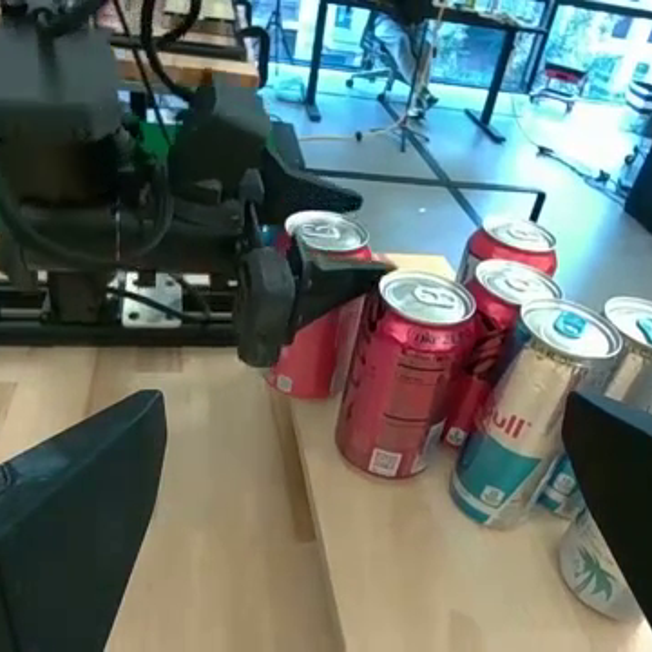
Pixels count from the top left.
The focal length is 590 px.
Taking error as where the robot ended minus where it should be, in image x increasing rightward: if it should be at the Coca-Cola can at 413,337 but ended at the Coke Zero can at 515,241, is the error negative or positive?
Answer:
positive
After turning the printed photo 360 degrees, which side of the Coke Zero can at 515,241 is the Coca-Cola can at 413,337 on, left or right?
Answer:
left
